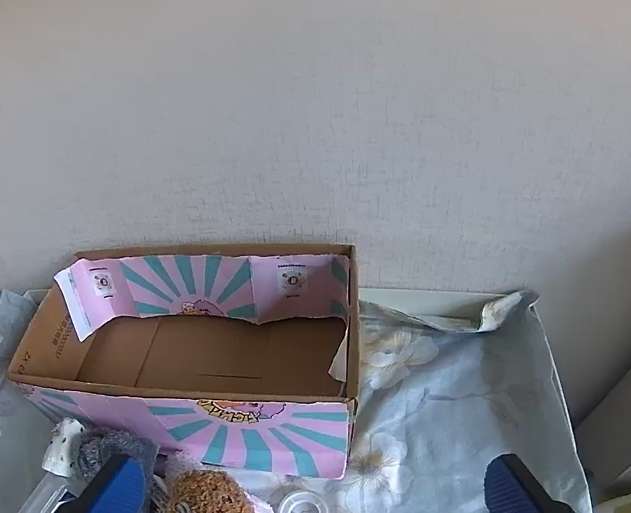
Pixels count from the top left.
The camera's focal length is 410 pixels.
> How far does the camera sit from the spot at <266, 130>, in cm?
Depth: 31.8 cm.
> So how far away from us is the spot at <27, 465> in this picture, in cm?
Roughly 29.3 cm.
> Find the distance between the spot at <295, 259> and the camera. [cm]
37.8 cm.
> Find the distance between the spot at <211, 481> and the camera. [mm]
Somewhere near 243 mm.
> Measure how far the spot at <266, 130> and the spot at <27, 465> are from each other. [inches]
Straight line: 15.5 in.
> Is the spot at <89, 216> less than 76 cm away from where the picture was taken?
Yes
